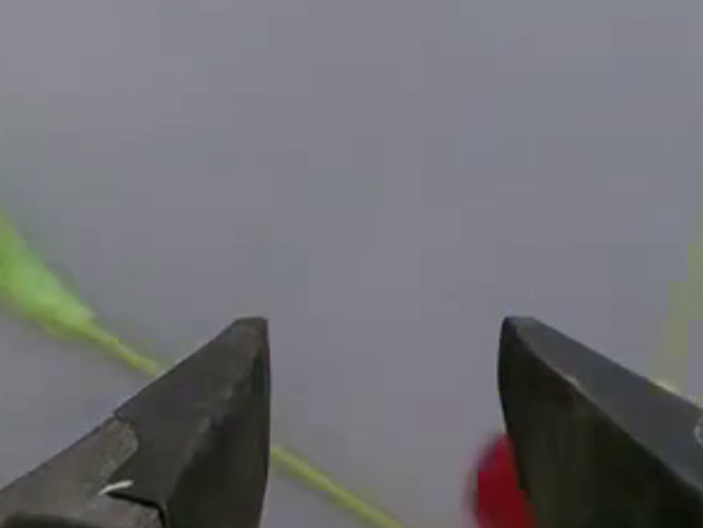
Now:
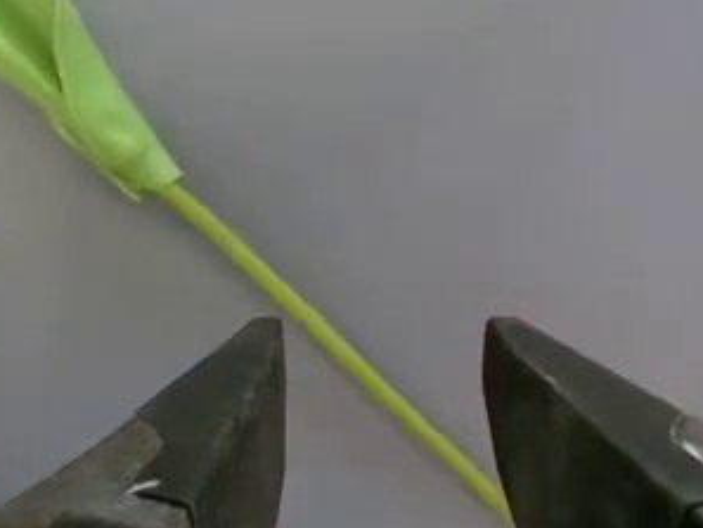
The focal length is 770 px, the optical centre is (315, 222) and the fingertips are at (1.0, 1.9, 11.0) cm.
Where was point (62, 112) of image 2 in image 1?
[3, 285]
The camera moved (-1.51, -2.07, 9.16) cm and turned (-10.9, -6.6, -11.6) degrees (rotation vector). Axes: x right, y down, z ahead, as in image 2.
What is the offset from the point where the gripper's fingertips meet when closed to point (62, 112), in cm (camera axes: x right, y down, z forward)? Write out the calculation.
Same point in image 1: (3, 285)
Lens distortion: small
With the camera's turn undone = (3, 285) rotated by (10.9, 6.6, 11.6) degrees = (108, 86)
Disparity in x = 108 - 62 = 46 px
Pixels from centre = 108 - 315 = -207 px
Depth = (focal length × move right - pixels from centre × move ahead) / disparity = (770 × (-1.51) - (-207) × 9.16) / 46 = (-1162.7 - (-1896.12)) / 46 = 733.42 / 46 = 15.9 cm
Right of the camera = (x - centre x) × depth / focal length = (62 - 315) × 15.9 / 770 = -5.2 cm
Down from the camera = (y - centre y) × depth / focal length = (112 - 222) × 15.9 / 770 = -2.3 cm
From the fingertips = (right, down, depth) - fingertips = (-5.2, -2.3, 15.9) - (1.0, 1.9, 11.0) = (-6.2, -4.2, 4.9) cm
If I closed now, would that point be between the fingertips? no
